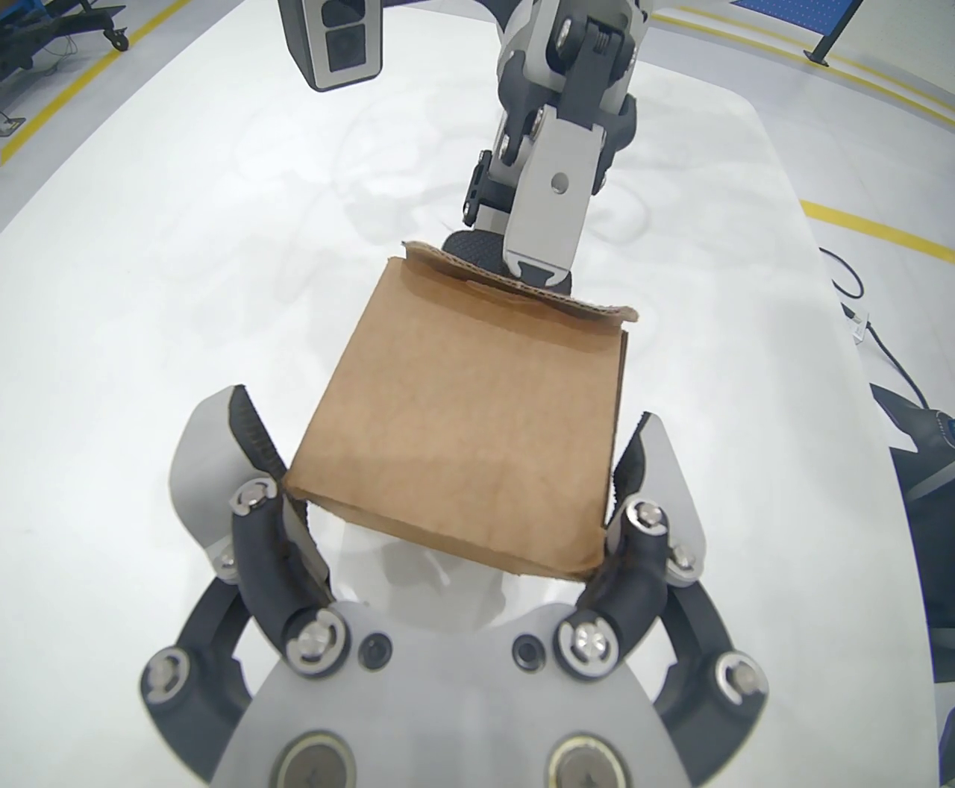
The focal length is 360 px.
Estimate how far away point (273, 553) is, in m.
0.07
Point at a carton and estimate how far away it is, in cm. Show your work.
Pixel: (479, 388)
Endpoints: (337, 366), (611, 463)
Size in the image = sqrt((611 - 337)^2 + (463 - 366)^2) = 291 px
True size: about 8.1 cm
Distance from the camera = focal length * true size / size in the image = 360 * 8.1 / 291 = 10.0 cm
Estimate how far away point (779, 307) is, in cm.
24.4
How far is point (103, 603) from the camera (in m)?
0.13
